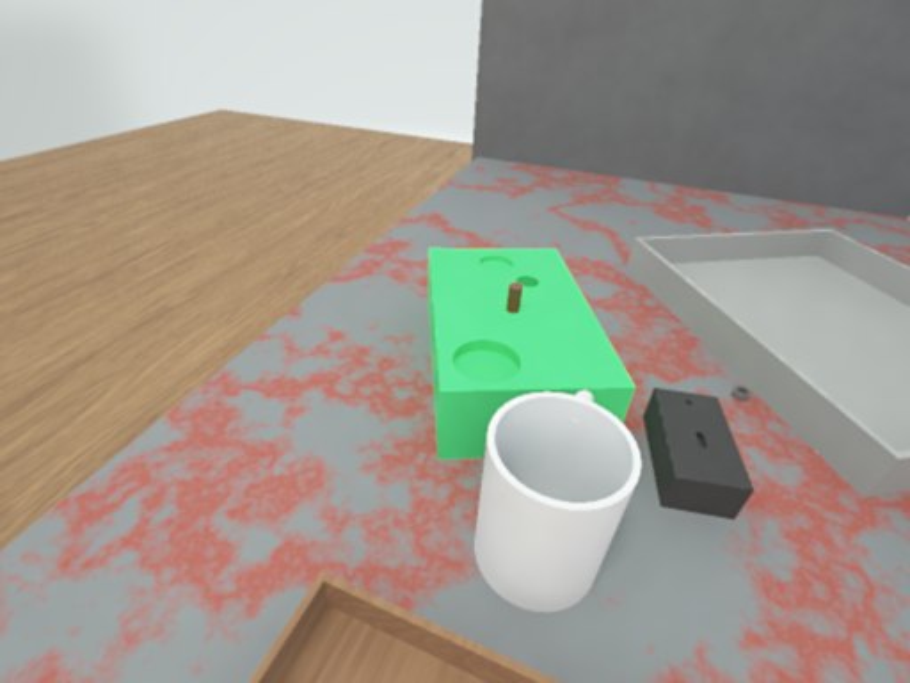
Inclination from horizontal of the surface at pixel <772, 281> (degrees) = 0
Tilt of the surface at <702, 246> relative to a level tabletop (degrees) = 88
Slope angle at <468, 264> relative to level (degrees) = 0
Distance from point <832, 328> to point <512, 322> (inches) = 14
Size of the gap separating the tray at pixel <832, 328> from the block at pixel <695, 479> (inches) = 3
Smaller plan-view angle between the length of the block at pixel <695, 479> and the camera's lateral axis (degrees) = 80
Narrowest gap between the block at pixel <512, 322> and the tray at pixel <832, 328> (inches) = 5
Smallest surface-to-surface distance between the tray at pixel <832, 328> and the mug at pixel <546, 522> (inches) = 7
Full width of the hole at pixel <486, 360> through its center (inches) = 2
